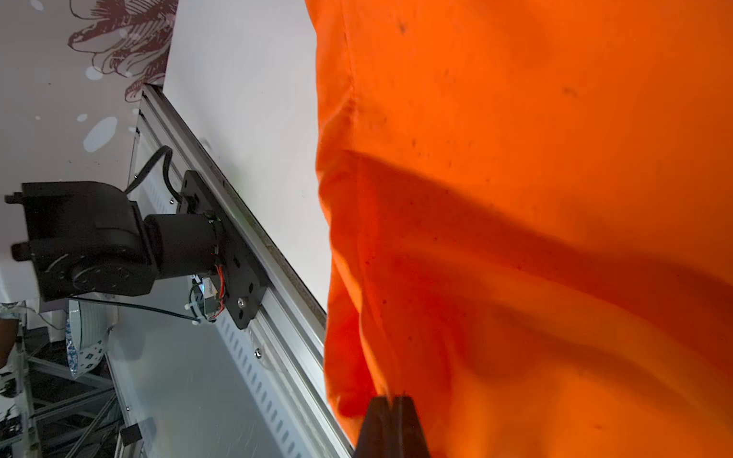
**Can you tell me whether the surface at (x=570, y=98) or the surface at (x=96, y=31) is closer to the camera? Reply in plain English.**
Comparing the surface at (x=570, y=98) with the surface at (x=96, y=31), the nearer to the camera is the surface at (x=570, y=98).

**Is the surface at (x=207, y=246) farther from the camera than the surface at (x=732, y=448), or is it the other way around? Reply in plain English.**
Comparing the surface at (x=207, y=246) with the surface at (x=732, y=448), the object at greater depth is the surface at (x=207, y=246).

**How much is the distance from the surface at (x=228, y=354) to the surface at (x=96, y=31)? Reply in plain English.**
Straight-line distance, the surface at (x=228, y=354) to the surface at (x=96, y=31): 44.3 centimeters.

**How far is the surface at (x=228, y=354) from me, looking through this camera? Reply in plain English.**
The z-distance from the camera to the surface at (x=228, y=354) is 38.0 centimeters.

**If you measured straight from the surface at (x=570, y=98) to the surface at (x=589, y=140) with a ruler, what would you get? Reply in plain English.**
The surface at (x=570, y=98) and the surface at (x=589, y=140) sit about 1.8 centimeters from each other.

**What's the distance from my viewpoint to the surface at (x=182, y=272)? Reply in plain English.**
The surface at (x=182, y=272) lies at roughly 33.0 centimeters from the camera.

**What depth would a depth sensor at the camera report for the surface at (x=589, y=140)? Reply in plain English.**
The camera sees the surface at (x=589, y=140) at a depth of 12.6 centimeters.

